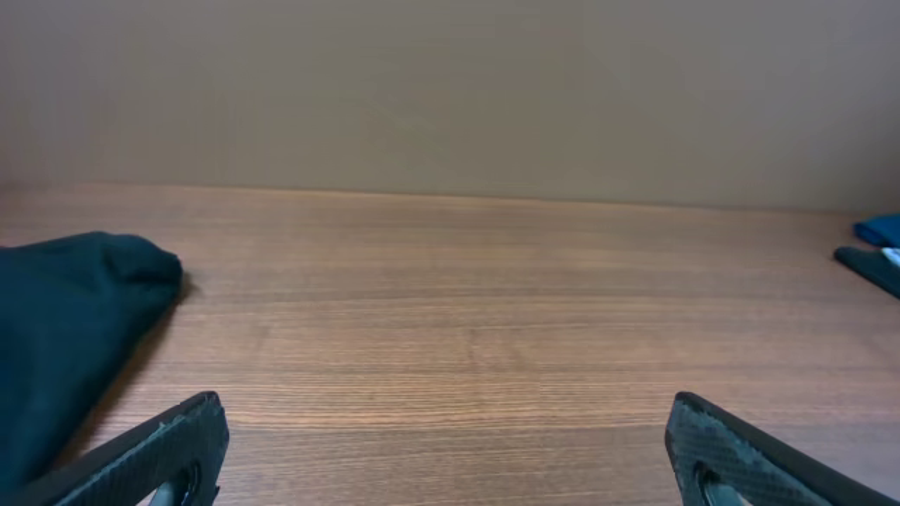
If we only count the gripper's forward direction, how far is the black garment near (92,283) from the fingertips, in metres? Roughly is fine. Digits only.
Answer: 0.22
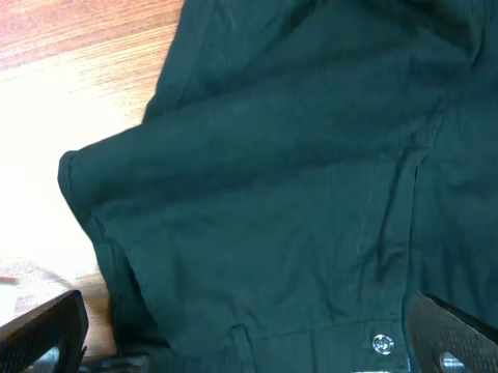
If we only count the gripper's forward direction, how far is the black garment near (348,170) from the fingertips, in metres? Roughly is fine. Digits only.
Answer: 0.19
